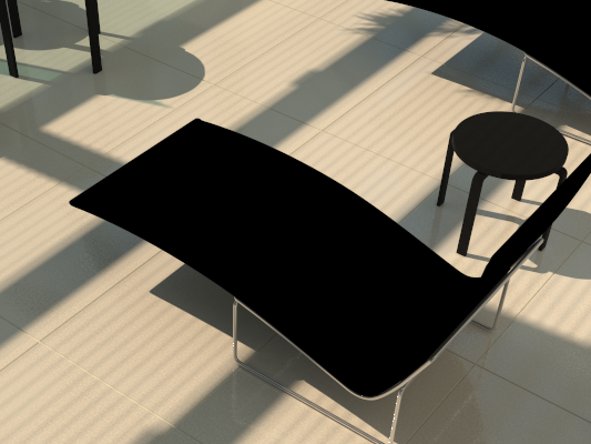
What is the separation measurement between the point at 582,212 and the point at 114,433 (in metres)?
2.83

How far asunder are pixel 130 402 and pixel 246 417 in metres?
0.51

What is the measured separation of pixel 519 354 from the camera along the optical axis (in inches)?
175

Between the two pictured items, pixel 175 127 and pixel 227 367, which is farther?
pixel 175 127

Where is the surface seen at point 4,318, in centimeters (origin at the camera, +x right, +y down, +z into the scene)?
(-137, 45, 449)

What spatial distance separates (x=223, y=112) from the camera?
19.6 ft

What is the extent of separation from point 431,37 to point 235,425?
12.0ft

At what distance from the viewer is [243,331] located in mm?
4488

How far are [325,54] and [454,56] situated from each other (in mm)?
840

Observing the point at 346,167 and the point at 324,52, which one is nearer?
the point at 346,167

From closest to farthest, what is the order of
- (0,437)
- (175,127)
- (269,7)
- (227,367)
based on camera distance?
1. (0,437)
2. (227,367)
3. (175,127)
4. (269,7)

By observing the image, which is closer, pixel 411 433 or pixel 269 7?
pixel 411 433

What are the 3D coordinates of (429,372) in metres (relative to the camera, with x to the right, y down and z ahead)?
(0.60, 0.67, 4.34)

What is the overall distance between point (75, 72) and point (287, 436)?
323cm

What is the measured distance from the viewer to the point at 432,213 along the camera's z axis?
17.3 ft

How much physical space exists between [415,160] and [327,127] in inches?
23.2

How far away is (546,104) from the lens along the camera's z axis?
620 centimetres

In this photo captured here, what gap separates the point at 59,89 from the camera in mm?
6120

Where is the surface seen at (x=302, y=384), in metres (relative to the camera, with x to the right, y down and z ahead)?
(0.03, 0.72, 4.24)

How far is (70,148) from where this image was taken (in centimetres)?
562

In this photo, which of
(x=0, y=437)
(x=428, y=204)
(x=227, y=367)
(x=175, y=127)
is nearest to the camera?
(x=0, y=437)

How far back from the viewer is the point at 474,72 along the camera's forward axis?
21.2ft

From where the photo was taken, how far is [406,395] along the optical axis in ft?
13.8
